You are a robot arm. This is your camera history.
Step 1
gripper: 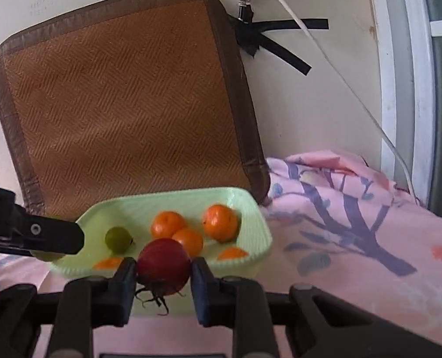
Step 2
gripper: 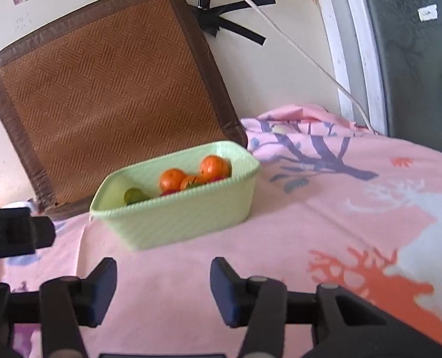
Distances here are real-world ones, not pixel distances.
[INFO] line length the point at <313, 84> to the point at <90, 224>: 50.1 cm
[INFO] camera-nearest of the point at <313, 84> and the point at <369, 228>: The point at <369, 228>
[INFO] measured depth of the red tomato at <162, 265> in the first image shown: 13.2 cm
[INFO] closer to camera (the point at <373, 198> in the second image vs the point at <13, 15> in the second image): The point at <373, 198> in the second image
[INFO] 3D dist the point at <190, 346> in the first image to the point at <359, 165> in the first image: 40.1 cm
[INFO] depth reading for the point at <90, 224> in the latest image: 39.9 cm
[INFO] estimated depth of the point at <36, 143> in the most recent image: 50.5 cm
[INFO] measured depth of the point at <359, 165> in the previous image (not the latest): 49.1 cm
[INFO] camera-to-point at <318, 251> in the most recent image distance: 25.3 cm
